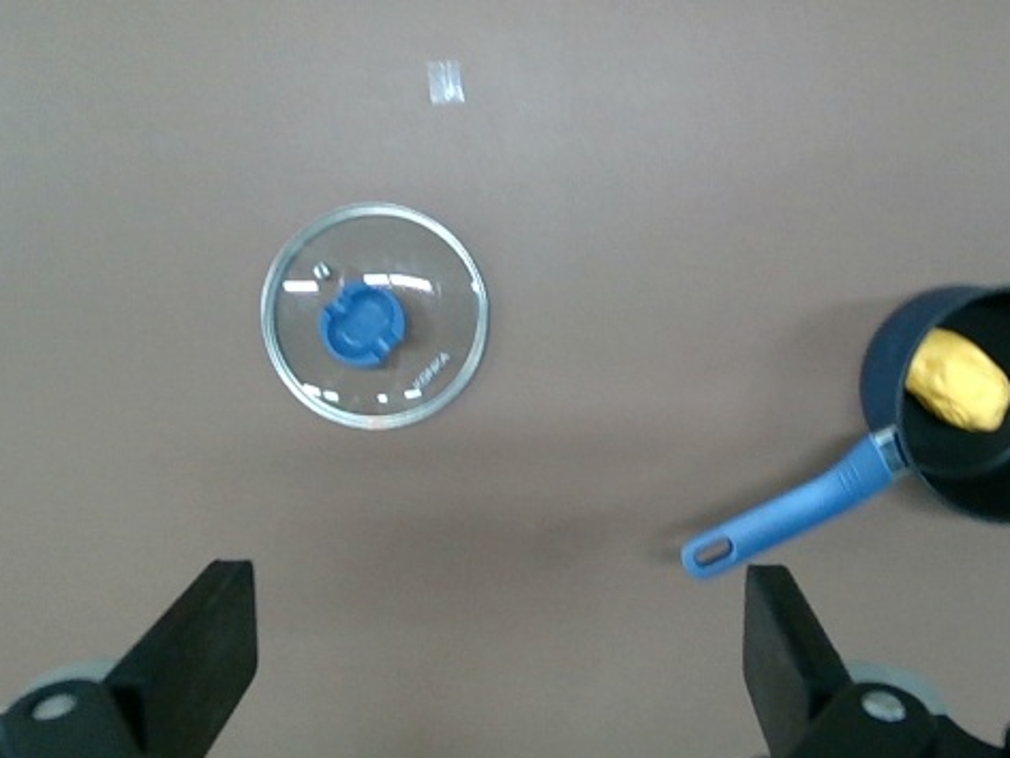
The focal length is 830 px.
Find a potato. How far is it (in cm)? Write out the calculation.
Position in the image: (959, 380)
Edge pixels: (914, 352), (1007, 414)
Apparent size = sqrt((1007 - 914)^2 + (414 - 352)^2) = 112 px
True size ≈ 8.2 cm
Depth = focal length * true size / apparent size = 830 * 8.2 / 112 = 60.8 cm
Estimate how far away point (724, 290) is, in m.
0.648
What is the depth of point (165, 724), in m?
0.117
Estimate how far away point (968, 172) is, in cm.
64.8
